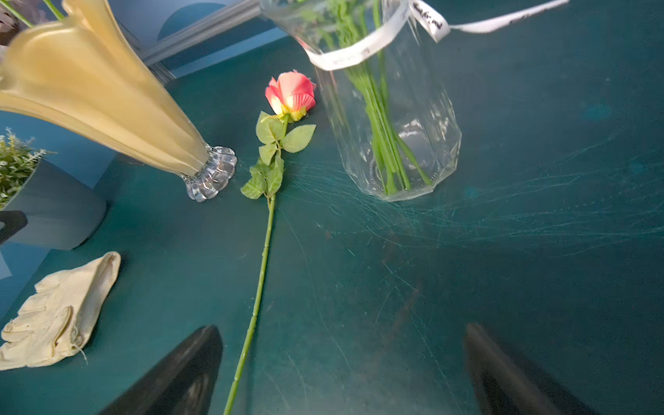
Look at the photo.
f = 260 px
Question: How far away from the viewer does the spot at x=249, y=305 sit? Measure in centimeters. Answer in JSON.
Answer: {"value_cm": 27.9}

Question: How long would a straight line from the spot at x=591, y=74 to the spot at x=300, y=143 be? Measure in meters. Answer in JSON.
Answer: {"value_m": 0.310}

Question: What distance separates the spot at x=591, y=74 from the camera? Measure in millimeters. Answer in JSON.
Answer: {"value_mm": 228}

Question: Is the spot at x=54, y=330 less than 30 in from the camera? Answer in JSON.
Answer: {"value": true}

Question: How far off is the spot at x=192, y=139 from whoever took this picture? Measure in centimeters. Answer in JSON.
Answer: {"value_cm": 36.0}

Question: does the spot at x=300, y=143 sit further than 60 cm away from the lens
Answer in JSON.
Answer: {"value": false}

